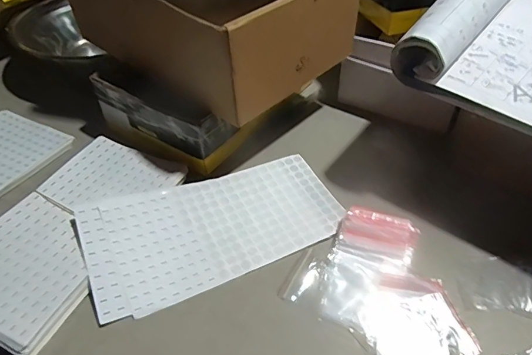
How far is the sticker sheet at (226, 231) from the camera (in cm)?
41.2
